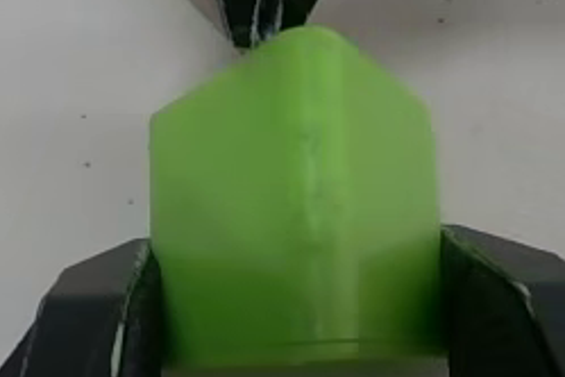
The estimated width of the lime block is 3.0 centimetres.
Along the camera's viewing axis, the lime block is 7.7 centimetres out.
